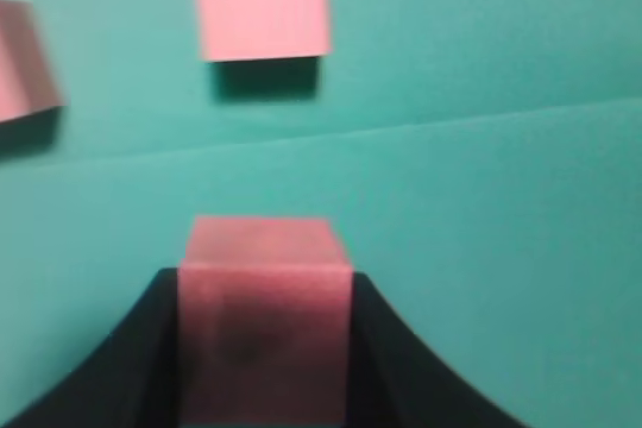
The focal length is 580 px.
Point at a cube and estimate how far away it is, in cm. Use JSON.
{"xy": [265, 282], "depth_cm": 9.9}
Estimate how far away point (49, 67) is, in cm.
17.7
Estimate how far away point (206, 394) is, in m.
0.103
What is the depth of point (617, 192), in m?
0.187
